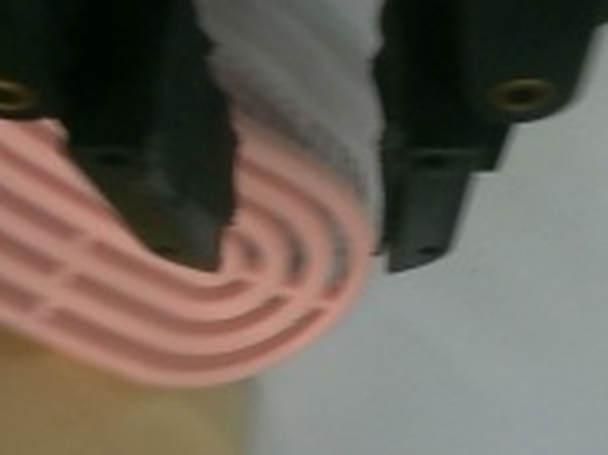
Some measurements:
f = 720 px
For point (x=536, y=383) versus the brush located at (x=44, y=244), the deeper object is point (x=536, y=383).
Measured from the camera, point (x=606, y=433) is 0.22 metres away.
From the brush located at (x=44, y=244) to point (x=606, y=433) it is 0.17 metres.
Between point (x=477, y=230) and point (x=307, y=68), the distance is 0.06 metres.
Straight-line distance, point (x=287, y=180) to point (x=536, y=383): 0.12 metres.
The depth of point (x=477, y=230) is 0.18 metres.
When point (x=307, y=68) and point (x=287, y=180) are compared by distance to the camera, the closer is point (x=287, y=180).
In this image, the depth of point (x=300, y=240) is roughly 0.15 metres.
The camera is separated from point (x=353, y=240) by 0.15 metres.
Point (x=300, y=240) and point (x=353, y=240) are 0.01 metres apart.
